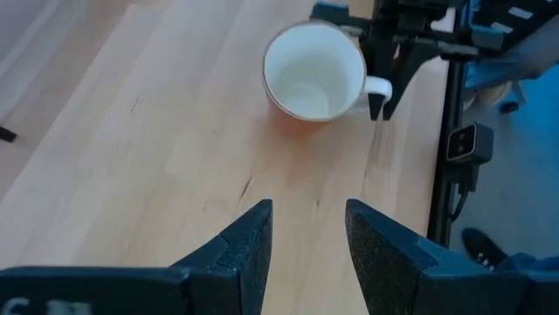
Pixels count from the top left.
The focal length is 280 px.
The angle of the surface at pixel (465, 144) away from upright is 7°.
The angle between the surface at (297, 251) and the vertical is 90°.
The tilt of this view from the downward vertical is 19°.
